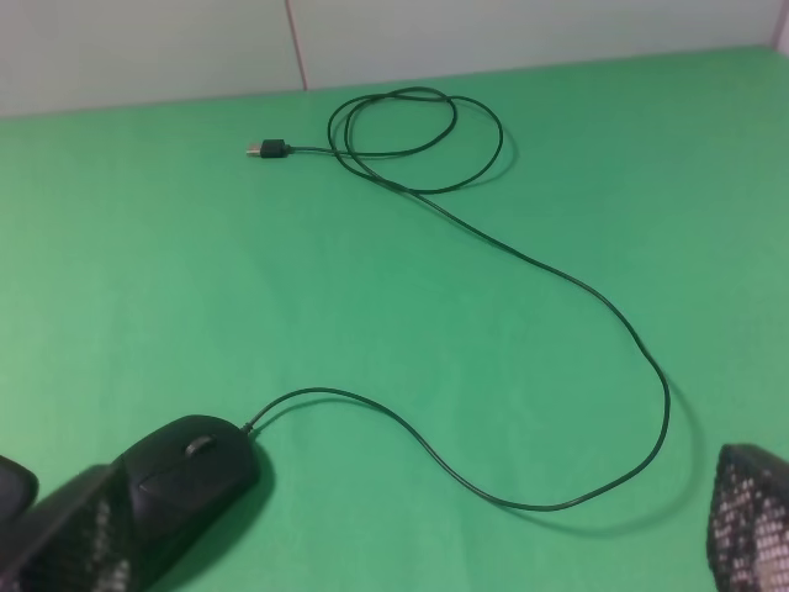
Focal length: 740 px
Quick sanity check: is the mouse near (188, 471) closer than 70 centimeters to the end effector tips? yes
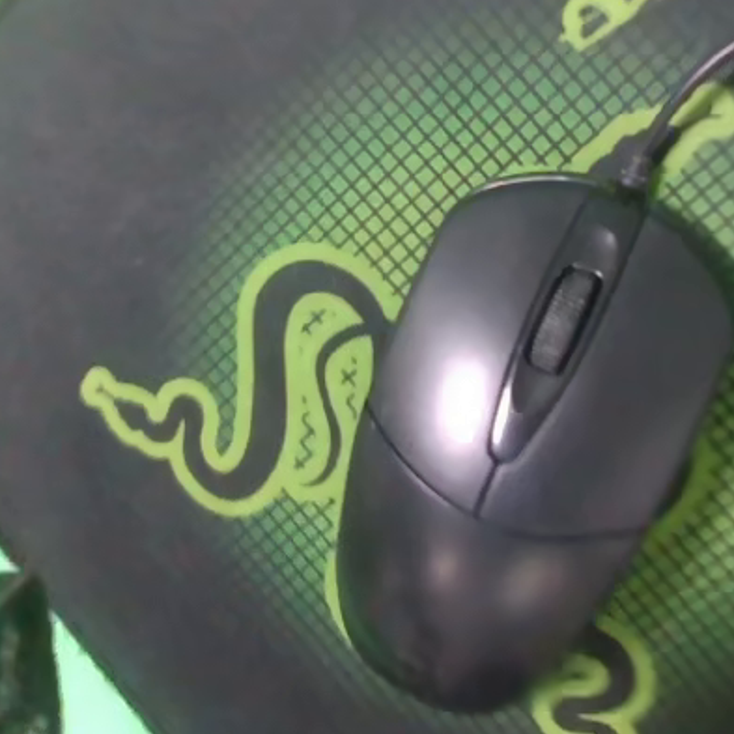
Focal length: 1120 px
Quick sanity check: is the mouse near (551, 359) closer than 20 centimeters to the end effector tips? yes
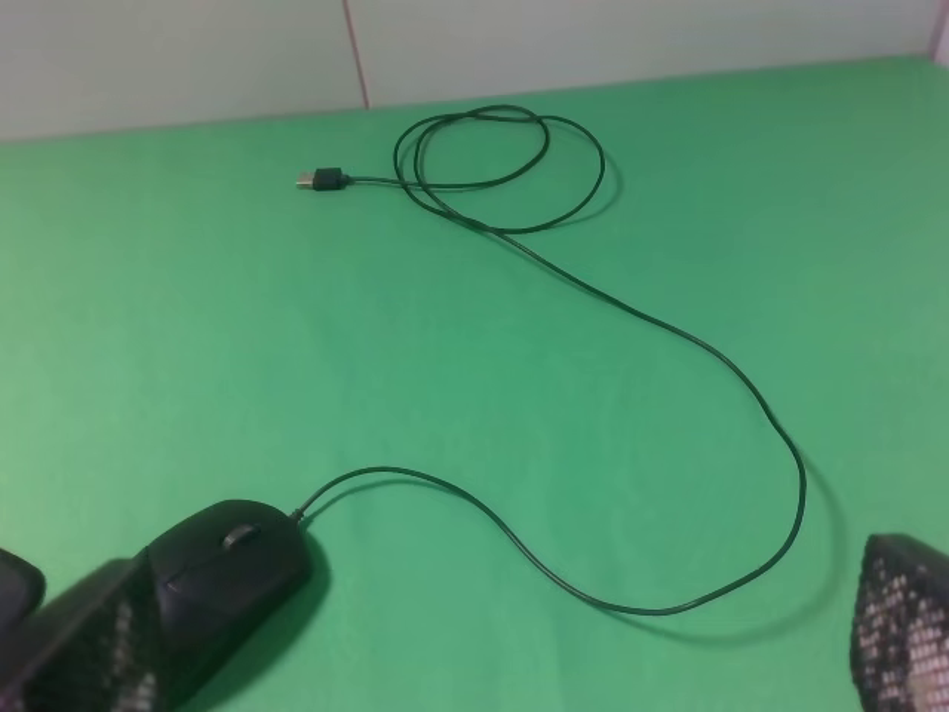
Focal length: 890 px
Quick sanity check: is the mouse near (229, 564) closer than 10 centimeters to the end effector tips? no
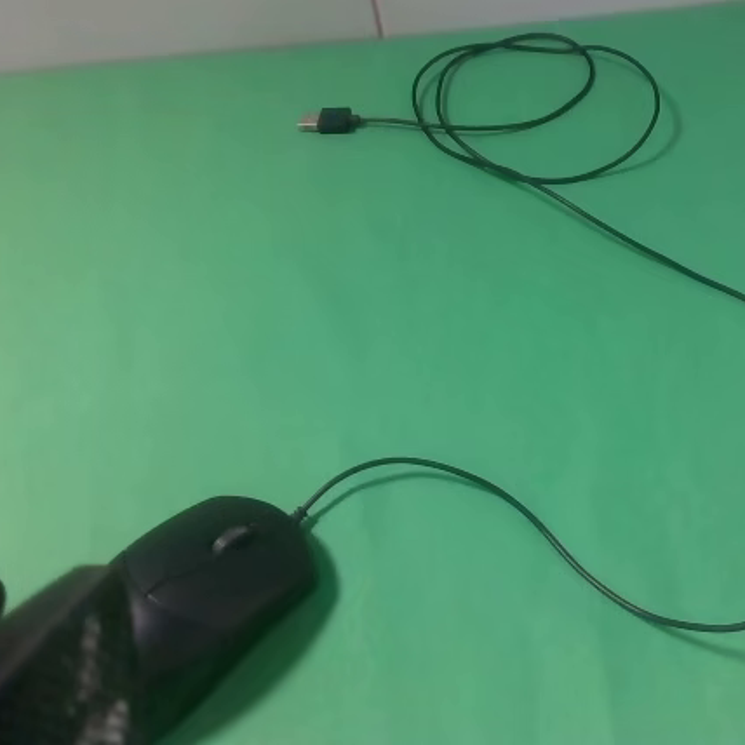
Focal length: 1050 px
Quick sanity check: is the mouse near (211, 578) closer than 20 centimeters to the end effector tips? no
